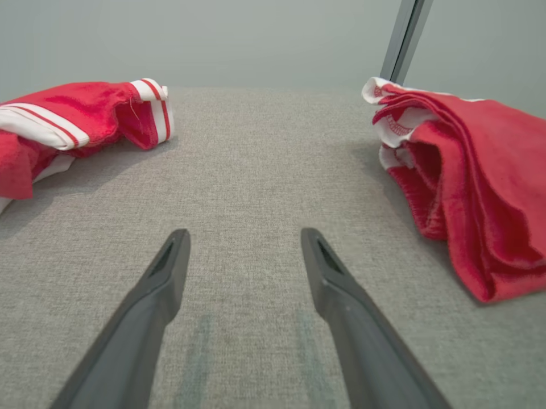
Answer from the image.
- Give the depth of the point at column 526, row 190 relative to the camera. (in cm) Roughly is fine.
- The distance from the camera to the point at column 526, row 190 is 14 centimeters.
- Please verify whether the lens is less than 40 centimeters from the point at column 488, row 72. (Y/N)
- N.
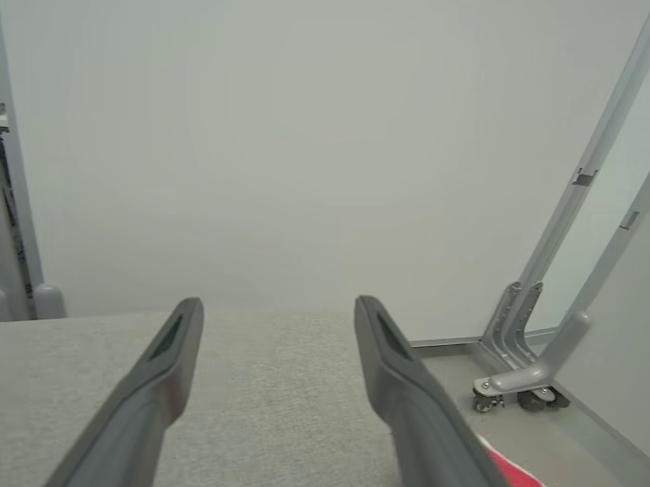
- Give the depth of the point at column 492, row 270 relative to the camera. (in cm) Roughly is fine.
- The distance from the camera to the point at column 492, row 270 is 88 centimeters.
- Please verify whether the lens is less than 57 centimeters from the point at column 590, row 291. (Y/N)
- N.
